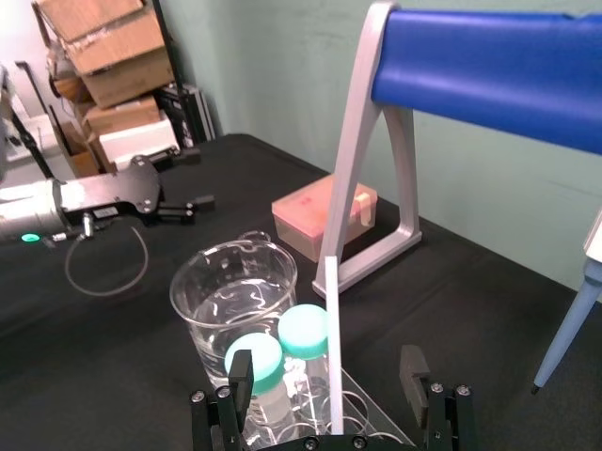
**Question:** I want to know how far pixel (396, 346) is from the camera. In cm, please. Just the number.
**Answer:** 35.4

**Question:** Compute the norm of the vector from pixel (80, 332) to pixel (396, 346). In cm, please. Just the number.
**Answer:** 33.9

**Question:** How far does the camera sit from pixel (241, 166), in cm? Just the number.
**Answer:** 70.2

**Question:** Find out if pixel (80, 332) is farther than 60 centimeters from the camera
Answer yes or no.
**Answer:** No.

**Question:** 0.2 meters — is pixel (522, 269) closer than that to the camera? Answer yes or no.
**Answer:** No.

